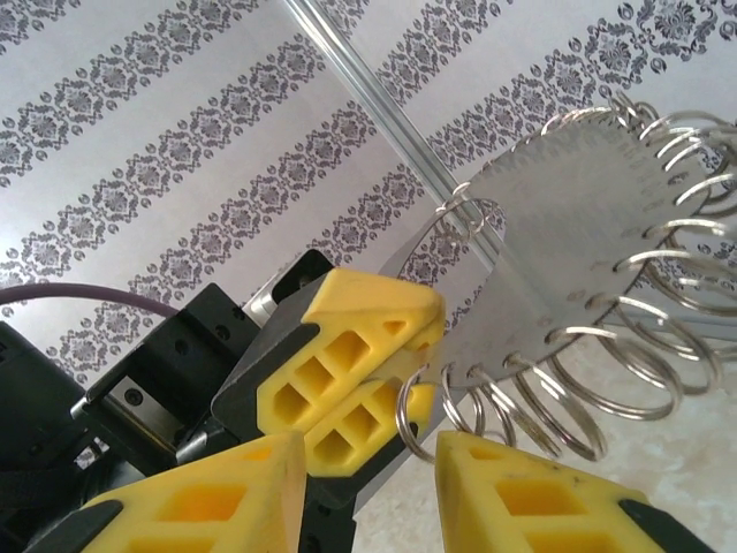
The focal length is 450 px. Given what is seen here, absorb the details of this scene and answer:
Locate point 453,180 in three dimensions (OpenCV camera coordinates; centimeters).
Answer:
(14.8, -17.7, 79.6)

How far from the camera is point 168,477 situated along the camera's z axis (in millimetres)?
71

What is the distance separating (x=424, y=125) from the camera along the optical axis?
2.446 feet

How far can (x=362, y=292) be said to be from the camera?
0.133 m

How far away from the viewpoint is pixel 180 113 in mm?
689

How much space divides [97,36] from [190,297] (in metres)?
0.403

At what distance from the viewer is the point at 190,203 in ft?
2.287

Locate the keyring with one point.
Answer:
[576, 230]

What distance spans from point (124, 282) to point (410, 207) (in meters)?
0.477

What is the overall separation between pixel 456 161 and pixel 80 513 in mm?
750

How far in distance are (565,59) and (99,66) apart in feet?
2.073

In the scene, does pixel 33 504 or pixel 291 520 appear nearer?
pixel 291 520

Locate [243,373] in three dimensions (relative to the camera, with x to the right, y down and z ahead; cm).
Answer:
(-3.5, 2.6, 12.5)

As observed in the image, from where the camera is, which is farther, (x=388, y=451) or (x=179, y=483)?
(x=388, y=451)

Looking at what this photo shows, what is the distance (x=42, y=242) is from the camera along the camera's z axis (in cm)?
63.8

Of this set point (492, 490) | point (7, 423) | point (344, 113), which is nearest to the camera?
point (492, 490)

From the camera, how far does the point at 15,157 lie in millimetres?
625

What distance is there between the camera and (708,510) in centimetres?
38.9
